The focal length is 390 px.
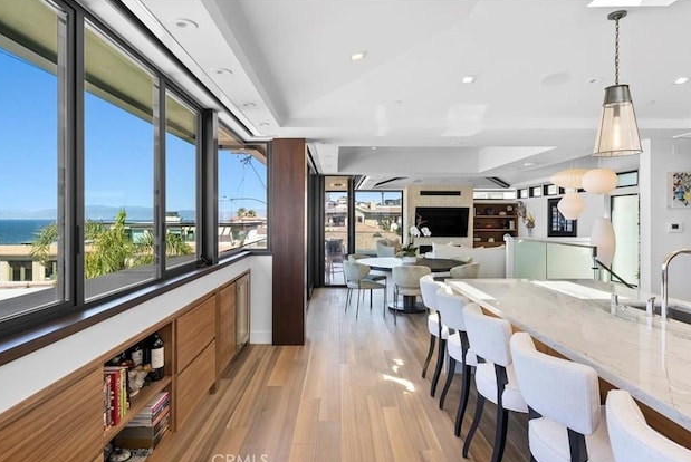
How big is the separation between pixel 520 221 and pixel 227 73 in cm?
1213

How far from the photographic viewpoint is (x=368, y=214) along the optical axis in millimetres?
9443

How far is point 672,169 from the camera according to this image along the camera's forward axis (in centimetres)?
494

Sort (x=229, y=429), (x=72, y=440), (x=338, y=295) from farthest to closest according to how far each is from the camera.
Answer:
(x=338, y=295), (x=229, y=429), (x=72, y=440)

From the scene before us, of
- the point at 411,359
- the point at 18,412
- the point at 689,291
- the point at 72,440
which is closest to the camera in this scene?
the point at 18,412

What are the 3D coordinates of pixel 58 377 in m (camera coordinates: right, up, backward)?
(-1.07, -0.55, -1.45)

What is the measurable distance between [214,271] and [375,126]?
2302mm

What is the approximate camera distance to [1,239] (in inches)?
57.2

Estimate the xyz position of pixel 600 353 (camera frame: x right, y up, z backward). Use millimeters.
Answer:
(1040, -500, -1604)

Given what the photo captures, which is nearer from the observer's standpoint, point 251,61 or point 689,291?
point 251,61

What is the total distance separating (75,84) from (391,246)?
7.63 metres

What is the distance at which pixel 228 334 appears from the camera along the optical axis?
145 inches

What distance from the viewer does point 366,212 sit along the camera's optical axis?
9.41m

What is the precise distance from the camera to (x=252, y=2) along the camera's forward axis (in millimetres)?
2228

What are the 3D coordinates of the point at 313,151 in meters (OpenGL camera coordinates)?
(-0.47, 1.16, -5.67)

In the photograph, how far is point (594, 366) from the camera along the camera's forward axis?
58.6 inches

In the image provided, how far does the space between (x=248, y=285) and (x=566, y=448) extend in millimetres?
3609

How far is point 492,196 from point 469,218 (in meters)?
2.60

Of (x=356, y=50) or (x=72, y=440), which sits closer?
(x=72, y=440)

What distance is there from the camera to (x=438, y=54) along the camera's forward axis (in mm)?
3389

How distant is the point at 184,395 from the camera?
8.75 feet

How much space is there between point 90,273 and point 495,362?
7.03ft

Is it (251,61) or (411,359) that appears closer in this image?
(251,61)
